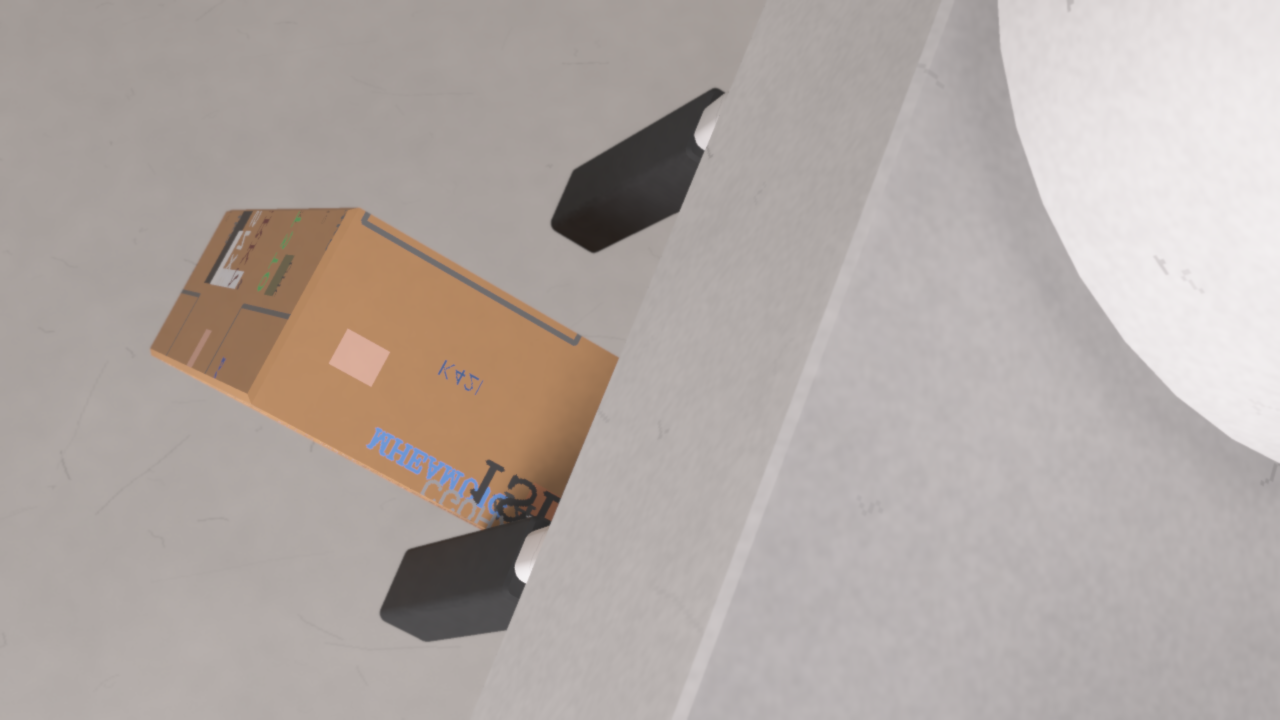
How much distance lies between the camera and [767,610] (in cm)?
12.0

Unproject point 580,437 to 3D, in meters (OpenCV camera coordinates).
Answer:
(-0.007, 0.009, 0.244)

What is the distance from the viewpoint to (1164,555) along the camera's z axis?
13.4 cm

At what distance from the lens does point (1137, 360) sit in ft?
0.446

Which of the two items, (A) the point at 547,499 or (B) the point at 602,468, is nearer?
(B) the point at 602,468

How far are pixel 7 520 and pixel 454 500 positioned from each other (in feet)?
1.743

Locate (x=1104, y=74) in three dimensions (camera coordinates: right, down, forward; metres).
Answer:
(0.027, -0.017, 0.123)

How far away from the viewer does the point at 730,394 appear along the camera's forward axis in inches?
5.19

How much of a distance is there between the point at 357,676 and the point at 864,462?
0.568 m

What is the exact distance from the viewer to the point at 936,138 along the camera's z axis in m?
0.131

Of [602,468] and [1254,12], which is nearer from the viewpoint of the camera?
[1254,12]

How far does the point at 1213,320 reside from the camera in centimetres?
12.5

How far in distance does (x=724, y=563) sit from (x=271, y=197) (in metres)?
0.765

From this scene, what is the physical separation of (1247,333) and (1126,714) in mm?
25

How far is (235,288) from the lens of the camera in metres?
0.271

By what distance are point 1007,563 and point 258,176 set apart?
774 mm

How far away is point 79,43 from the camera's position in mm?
953

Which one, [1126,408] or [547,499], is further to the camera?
[547,499]

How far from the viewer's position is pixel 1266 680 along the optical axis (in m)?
0.136

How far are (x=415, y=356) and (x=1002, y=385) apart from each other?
0.116 m

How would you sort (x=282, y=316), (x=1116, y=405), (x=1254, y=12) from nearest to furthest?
(x=1254, y=12) < (x=1116, y=405) < (x=282, y=316)

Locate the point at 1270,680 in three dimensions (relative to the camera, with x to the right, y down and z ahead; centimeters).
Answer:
(4.1, 2.1, 13.6)

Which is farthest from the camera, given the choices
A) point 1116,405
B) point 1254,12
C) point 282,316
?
point 282,316
